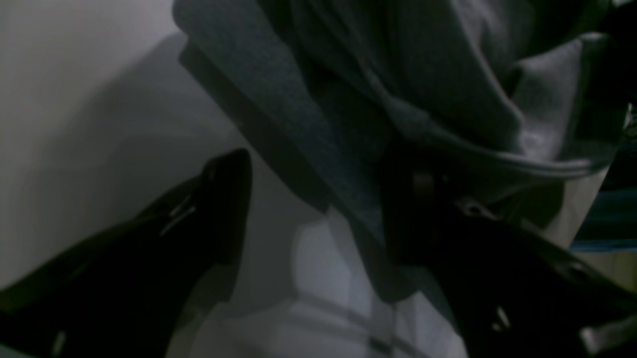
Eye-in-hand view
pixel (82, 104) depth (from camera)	0.098 m
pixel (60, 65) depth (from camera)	0.097 m
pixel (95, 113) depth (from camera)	0.099 m
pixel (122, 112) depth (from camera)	0.103 m
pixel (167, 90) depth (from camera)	0.109 m
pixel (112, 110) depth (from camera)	0.101 m
